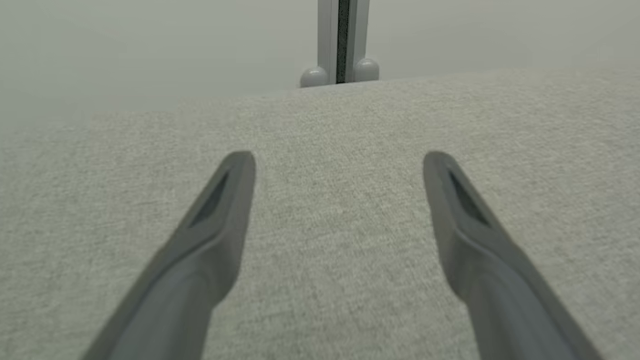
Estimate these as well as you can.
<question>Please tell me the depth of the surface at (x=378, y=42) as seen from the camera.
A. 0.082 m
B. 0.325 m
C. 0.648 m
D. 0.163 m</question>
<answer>C</answer>
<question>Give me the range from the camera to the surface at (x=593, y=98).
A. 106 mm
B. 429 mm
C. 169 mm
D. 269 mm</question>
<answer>D</answer>
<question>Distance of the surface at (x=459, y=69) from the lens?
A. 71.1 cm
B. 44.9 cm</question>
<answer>A</answer>
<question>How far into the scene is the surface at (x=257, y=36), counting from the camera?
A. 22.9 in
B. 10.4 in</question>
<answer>A</answer>
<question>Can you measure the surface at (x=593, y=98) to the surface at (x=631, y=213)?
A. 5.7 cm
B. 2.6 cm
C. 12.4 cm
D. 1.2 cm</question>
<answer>C</answer>
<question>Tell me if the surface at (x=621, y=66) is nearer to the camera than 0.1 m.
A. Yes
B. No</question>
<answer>B</answer>
